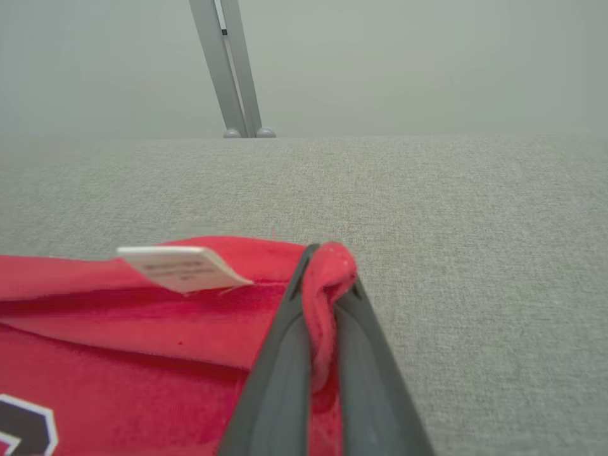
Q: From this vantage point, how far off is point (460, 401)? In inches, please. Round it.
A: 5 inches
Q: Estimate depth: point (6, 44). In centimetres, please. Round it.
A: 58 centimetres
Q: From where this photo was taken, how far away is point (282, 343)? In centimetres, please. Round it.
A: 7 centimetres
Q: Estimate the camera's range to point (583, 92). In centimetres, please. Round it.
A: 50 centimetres
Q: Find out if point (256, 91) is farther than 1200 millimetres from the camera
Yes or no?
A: no
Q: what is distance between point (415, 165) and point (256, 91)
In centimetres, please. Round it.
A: 43 centimetres
